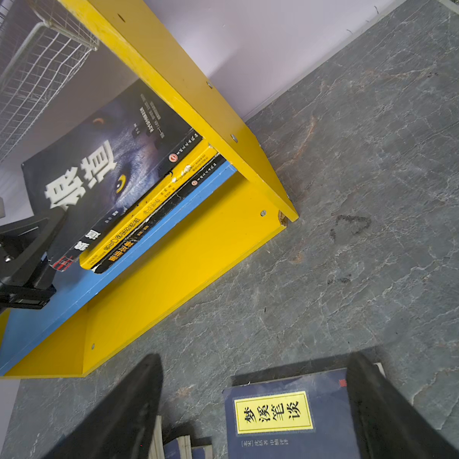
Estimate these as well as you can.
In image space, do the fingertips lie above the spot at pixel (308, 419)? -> Yes.
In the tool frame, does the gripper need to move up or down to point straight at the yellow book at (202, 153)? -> Up.
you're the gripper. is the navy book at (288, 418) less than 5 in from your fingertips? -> No.
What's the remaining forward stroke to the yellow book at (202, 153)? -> About 188 mm.
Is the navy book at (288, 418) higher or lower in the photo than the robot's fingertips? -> Lower.
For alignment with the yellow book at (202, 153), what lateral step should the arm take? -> Left: 46 mm.
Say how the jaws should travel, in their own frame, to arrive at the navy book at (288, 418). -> Right: 38 mm, then down: 199 mm, then forward: 88 mm.
